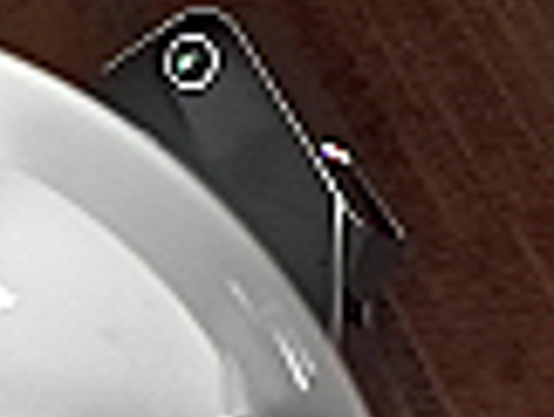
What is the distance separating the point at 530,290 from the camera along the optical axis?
32.44 inches

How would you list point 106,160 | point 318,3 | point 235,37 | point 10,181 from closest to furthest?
point 106,160 < point 10,181 < point 235,37 < point 318,3

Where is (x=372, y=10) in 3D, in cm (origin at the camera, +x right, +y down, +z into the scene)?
(12.1, -25.7, 81.6)

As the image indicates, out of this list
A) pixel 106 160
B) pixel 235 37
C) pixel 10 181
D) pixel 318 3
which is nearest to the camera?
pixel 106 160

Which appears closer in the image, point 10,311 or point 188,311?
point 188,311

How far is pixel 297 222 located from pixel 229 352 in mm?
448

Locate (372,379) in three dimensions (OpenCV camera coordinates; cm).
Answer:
(12.8, 23.6, 89.4)

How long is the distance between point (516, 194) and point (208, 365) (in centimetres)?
73.0

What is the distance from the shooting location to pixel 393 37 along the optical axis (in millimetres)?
815

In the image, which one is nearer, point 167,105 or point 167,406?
point 167,406

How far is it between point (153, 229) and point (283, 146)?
46.2cm

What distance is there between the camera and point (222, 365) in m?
0.142

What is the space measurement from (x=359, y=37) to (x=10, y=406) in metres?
0.743

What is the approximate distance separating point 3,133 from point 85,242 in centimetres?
4.2

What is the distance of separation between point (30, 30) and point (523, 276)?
2.629 feet

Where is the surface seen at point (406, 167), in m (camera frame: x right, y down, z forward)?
(0.164, -0.054, 0.835)

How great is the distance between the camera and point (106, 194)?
0.121 m

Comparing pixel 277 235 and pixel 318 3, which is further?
pixel 318 3

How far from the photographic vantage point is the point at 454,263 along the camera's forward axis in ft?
2.755

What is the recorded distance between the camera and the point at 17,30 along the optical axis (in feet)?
3.130

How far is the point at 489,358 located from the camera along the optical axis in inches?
33.41

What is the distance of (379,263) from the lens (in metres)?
0.627

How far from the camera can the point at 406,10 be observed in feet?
2.646
